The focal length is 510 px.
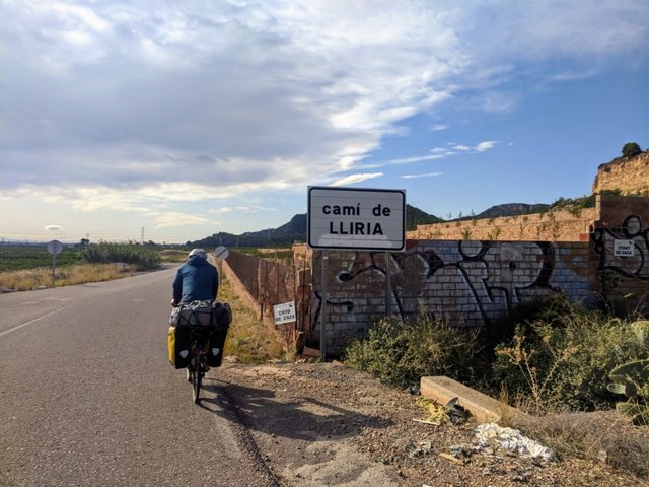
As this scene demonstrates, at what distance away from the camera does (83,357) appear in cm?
829

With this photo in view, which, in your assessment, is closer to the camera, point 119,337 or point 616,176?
point 119,337

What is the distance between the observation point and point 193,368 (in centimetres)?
593

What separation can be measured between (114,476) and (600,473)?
3615 millimetres

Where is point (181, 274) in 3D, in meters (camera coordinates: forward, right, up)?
(6.61, -1.88, -0.40)

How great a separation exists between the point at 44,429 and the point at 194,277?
2340 mm

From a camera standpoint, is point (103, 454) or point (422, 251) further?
point (422, 251)

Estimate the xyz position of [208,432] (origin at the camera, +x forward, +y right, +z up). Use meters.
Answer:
(4.84, -1.11, -1.81)

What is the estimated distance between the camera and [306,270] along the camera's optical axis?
28.3 ft

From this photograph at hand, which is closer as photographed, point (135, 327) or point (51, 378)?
point (51, 378)

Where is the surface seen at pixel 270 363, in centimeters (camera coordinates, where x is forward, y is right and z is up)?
(800, -86, -190)

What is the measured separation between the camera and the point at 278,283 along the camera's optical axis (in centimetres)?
1036

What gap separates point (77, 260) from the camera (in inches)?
2628

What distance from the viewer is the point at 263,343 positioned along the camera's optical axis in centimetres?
968

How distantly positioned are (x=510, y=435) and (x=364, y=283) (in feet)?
15.3

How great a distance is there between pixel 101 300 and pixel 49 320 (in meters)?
5.55

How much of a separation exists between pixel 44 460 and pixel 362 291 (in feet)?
18.0

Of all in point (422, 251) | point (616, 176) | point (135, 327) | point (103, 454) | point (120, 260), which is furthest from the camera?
point (120, 260)

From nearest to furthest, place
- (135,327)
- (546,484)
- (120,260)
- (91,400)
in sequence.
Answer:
(546,484), (91,400), (135,327), (120,260)

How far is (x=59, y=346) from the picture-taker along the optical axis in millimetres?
9281

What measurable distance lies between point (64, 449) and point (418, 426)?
320 cm

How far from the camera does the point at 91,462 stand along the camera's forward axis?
4.14m

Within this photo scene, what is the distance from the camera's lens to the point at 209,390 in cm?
647
